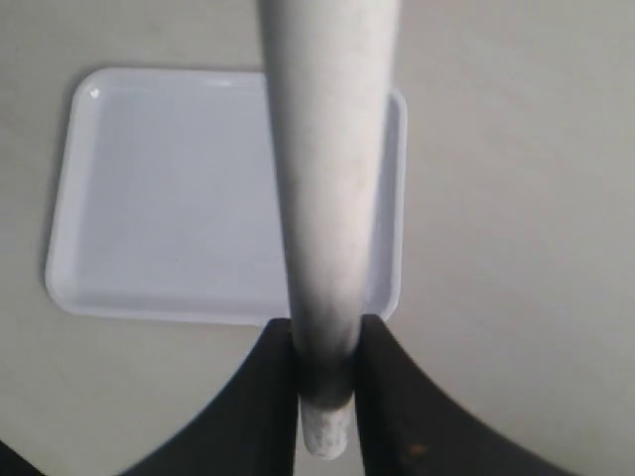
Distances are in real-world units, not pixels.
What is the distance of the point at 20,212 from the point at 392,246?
0.950 feet

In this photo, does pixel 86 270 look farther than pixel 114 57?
No

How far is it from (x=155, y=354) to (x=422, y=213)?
22.4cm

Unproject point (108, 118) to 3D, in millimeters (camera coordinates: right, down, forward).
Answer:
(-166, -80, 394)

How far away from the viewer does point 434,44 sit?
0.391m

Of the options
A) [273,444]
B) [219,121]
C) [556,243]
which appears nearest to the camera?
[273,444]

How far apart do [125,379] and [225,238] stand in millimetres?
125

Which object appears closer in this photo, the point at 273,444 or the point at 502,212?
the point at 273,444

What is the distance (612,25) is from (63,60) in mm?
441

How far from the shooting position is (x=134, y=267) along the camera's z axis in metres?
0.373

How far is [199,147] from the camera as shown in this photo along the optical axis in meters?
0.387

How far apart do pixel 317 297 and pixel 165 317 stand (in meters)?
0.304

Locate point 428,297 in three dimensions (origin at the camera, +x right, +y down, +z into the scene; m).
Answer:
(0.082, 0.057, 0.359)

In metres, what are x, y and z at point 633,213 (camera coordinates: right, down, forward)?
(0.232, -0.004, 0.362)

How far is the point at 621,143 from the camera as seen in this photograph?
37.1cm

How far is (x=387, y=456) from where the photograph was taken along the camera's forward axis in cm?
7.2

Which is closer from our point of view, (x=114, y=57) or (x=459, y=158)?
(x=459, y=158)

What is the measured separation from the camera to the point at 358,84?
0.197 ft

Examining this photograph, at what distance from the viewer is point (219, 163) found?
38.4 centimetres

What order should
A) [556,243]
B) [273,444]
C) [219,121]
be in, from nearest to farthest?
[273,444] < [556,243] < [219,121]

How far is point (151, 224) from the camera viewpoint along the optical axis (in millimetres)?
379

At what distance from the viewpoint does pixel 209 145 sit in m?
0.387

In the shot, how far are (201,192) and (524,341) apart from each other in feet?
0.860
